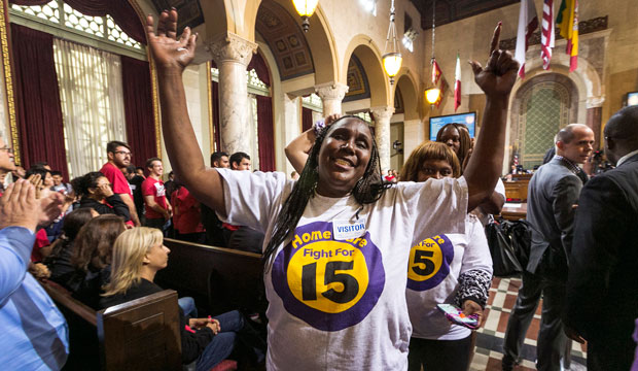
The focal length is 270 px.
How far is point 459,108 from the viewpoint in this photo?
11406mm

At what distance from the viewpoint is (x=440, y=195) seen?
879 mm

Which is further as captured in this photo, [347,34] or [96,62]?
[347,34]

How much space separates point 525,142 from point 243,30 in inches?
442

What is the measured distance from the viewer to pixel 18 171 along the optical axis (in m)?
4.23

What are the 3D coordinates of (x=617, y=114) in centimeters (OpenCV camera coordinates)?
(158, -37, 144)

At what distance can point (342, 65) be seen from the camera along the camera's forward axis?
25.0 ft

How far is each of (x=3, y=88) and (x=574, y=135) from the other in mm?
7724

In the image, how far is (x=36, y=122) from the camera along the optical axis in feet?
17.0

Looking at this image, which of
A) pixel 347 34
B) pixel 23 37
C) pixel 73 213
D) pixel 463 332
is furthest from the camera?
pixel 347 34

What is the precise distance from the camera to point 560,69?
9.90m

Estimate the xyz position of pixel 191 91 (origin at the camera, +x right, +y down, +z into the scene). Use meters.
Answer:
(-3.31, -2.45, 7.09)

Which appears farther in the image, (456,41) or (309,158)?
(456,41)

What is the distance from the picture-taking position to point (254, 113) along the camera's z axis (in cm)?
963

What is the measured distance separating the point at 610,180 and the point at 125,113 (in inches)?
318

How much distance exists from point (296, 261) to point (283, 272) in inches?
2.1

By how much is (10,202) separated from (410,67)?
42.1ft

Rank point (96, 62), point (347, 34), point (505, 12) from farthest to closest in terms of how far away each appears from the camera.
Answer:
1. point (505, 12)
2. point (347, 34)
3. point (96, 62)

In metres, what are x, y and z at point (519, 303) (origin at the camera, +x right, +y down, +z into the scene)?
(1.54, 0.91, 2.09)

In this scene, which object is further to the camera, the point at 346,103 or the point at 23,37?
the point at 346,103

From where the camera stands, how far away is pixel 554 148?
2.46 m

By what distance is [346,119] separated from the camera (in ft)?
3.37

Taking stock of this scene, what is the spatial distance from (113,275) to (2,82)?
5528 mm
